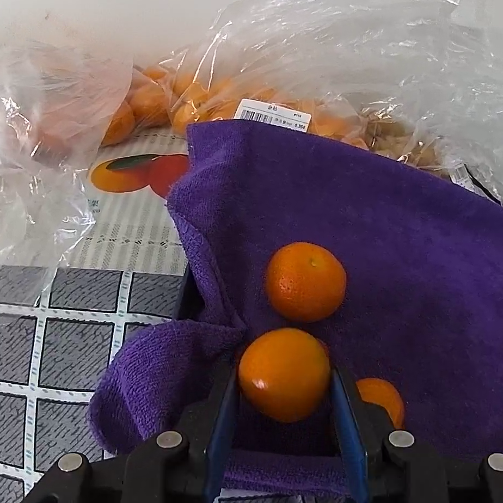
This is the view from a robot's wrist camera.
Input: How broad is the orange located at 283,373? Report lengths in inches. Answer in a sentence.
Output: I'd put it at 1.2 inches.
Input: the depth at the purple towel located at 398,251? Report lengths in inches. Tell me briefly.
Output: Approximately 8.5 inches.
